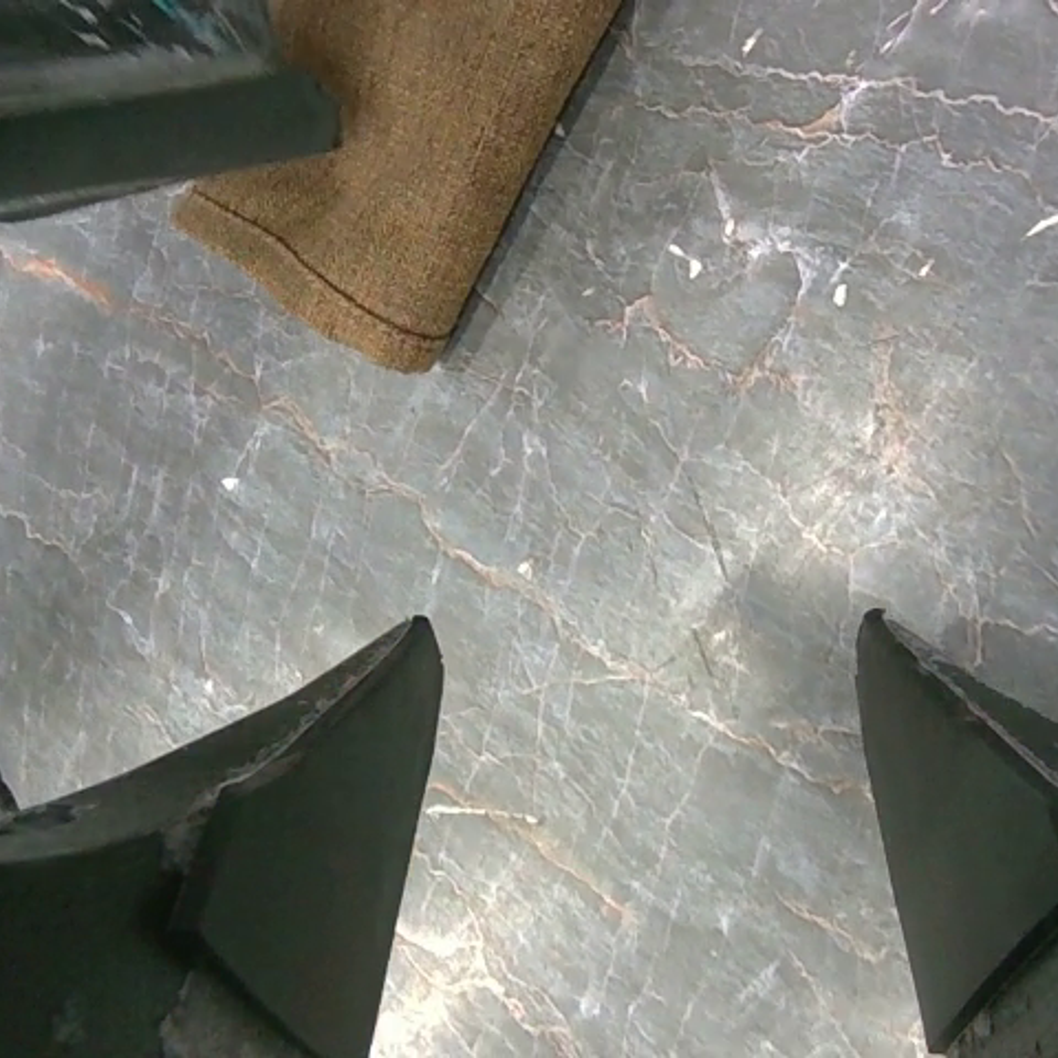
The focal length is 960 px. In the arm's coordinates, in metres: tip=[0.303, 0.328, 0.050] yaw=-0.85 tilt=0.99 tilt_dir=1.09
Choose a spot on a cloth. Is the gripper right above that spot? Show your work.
Cloth: at (360, 230)
Spot straight below the gripper: (752, 620)
Gap right in the picture ≈ -0.088 m
Gap up in the picture ≈ 0.086 m
Picture right, in the arm's axes = (cos(yaw), sin(yaw)) = (cos(-0.85), sin(-0.85)) = (0.660, -0.751)
Picture up, in the arm's axes = (-sin(yaw), cos(yaw)) = (0.751, 0.660)
Move = gap right × picture right + gap up × picture up = -0.088 × (0.660, -0.751) + 0.086 × (0.751, 0.660) = (0.007, 0.123) m
New position = tip + move = (0.303, 0.328) + (0.007, 0.123) = (0.310, 0.451) m
Length of the move = √(0.007² + 0.123²) = 0.123 m
Lined up (within 0.02 m)? 0.123 ≥ 0.02, so no
